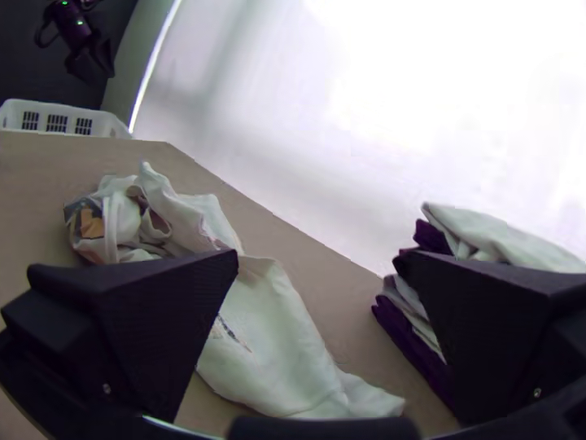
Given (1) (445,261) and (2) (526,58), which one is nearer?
(1) (445,261)

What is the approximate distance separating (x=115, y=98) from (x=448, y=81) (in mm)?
1597

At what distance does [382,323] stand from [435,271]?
36.3 centimetres

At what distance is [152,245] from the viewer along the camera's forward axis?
12.43 inches

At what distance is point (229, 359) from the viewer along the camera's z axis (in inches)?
8.94

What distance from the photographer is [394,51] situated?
0.55m

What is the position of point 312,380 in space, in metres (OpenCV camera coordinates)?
(0.013, 0.144, 0.221)

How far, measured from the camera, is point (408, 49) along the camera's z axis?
1.738 feet

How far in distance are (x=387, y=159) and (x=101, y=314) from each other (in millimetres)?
639

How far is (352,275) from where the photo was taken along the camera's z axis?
1.749 feet

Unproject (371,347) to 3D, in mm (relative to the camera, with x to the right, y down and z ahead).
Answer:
(103, 181, 351)

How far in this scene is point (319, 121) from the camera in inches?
26.81

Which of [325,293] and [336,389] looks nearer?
[336,389]

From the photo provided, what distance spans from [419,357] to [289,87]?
0.70 metres

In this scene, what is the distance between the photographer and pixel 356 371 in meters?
0.30

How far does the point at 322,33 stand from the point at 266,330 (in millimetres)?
719

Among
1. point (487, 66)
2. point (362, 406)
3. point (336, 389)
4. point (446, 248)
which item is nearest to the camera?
point (336, 389)

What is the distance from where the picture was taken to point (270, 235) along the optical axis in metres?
0.58

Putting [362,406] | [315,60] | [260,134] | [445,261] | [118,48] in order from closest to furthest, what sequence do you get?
[445,261] < [362,406] < [315,60] < [260,134] < [118,48]

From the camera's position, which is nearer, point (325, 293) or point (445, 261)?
point (445, 261)

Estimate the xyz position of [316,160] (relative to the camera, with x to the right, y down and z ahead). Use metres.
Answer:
(0.058, -0.150, 0.700)

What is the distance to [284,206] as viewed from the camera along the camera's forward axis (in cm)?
76.2

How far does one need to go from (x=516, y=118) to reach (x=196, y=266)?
2.180ft
